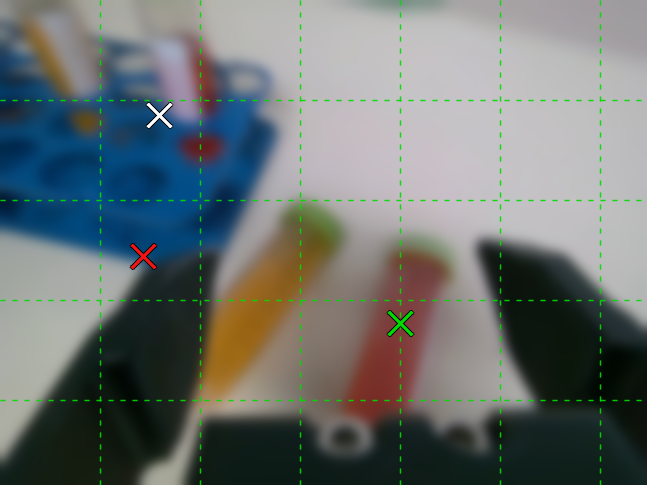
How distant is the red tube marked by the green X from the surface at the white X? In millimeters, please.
167
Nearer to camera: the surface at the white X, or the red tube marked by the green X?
red tube marked by the green X
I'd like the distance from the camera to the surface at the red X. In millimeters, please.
208
